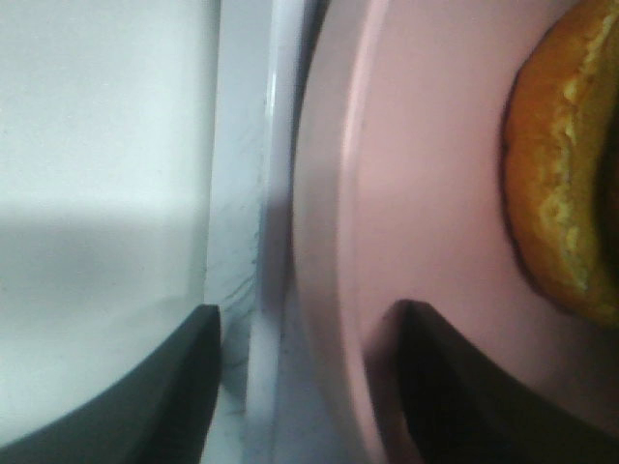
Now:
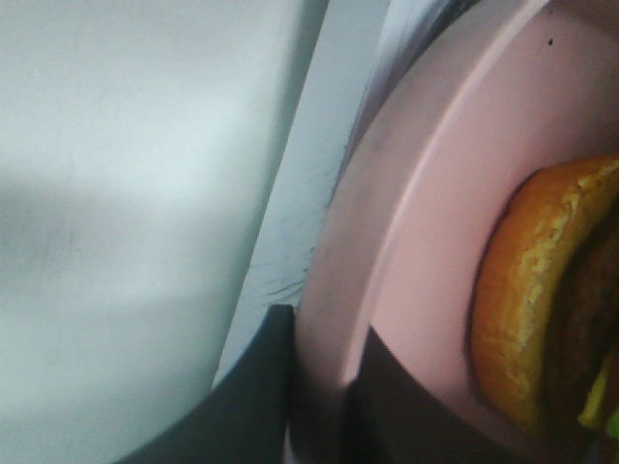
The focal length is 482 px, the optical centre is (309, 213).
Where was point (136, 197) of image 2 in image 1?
[39, 207]
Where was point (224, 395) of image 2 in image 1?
on the gripper
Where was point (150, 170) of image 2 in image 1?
[46, 172]
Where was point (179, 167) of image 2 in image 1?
[83, 161]
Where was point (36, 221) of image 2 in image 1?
out of view
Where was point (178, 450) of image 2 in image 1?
on the gripper
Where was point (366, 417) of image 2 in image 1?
on the gripper
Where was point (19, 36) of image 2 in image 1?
out of view
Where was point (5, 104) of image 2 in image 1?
out of view
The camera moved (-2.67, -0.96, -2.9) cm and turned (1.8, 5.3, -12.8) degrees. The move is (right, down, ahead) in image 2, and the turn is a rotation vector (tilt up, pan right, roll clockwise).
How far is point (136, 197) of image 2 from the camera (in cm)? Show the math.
Same point in image 1: (39, 207)
Lens distortion: small
With the camera's turn undone = (39, 207) rotated by (-1.8, -5.3, 12.8) degrees = (-15, 154)
Parallax in x = -15 - 136 = -151 px
Pixels from centre = -15 - 309 = -324 px
Depth = (focal length · move right - pixels from centre · move ahead) / parallax = (482 · (-2.67) - (-324) · (-2.9)) / (-151) = (-1286.94 - 939.6) / (-151) = -2226.54 / (-151) = 14.7 cm
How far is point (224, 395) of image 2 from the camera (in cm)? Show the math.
Same point in image 1: it moves with the camera, so can't triangulate
Depth by eye ≈ 7.7 cm
